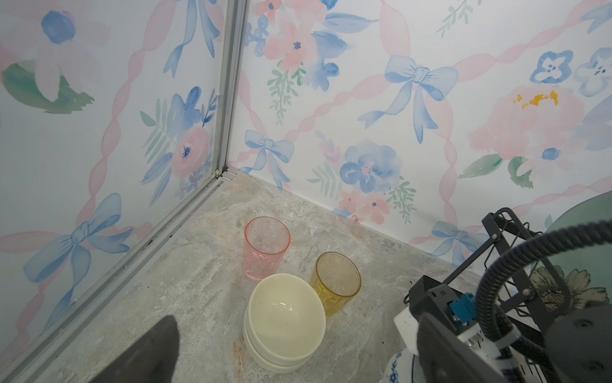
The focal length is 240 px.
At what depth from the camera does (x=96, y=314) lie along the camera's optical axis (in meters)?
0.354

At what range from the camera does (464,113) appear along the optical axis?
0.533 meters

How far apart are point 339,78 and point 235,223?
1.262 feet

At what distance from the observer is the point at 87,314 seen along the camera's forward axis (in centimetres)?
35.4

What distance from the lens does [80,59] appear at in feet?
0.828

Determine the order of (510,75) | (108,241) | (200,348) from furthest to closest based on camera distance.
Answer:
(510,75) > (108,241) > (200,348)

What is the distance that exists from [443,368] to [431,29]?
1.843ft

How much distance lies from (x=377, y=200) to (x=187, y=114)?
50.7cm

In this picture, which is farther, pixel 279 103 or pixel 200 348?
pixel 279 103

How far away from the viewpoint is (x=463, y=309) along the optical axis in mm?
188

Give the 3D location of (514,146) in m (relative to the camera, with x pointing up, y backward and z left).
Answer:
(0.092, -0.543, -0.453)

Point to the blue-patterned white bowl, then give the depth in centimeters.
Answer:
(396, 379), 24.2 centimeters

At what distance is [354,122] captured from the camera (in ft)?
1.934

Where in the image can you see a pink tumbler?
(267, 244)

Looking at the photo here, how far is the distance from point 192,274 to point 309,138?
0.395m

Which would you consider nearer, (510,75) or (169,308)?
(169,308)

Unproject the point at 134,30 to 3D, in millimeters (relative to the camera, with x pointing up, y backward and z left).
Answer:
(193, -302, 220)

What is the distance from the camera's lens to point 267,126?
2.101 ft

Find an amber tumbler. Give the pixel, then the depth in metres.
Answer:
(335,281), 0.421 metres

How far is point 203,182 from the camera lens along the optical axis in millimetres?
673
